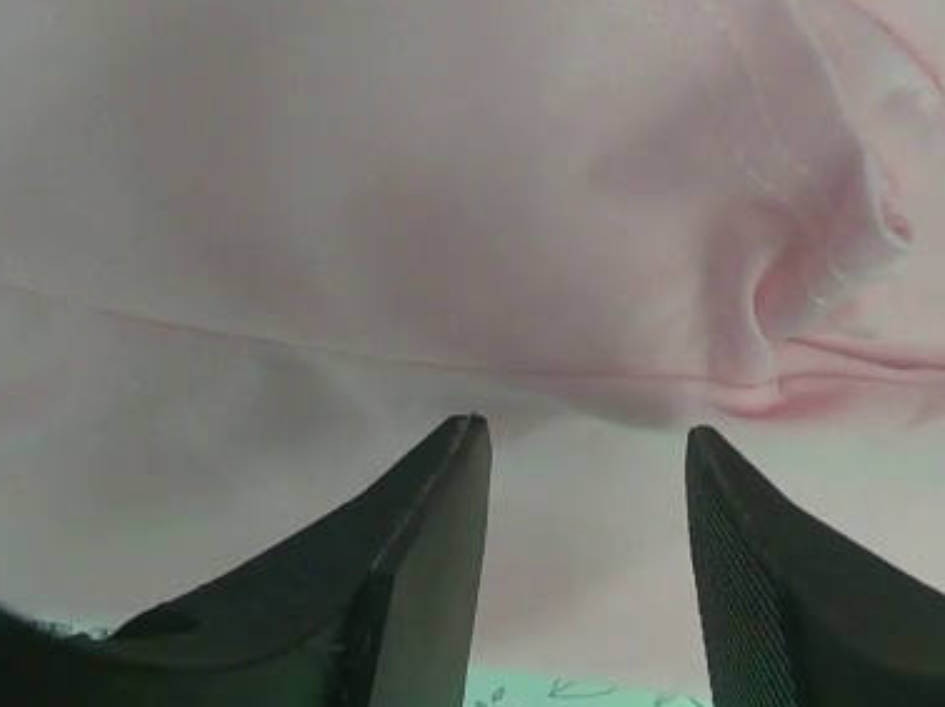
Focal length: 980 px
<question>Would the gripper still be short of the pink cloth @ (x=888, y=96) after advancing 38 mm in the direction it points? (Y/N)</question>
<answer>Y</answer>
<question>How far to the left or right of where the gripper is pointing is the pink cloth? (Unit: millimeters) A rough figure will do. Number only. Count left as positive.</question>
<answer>-50</answer>
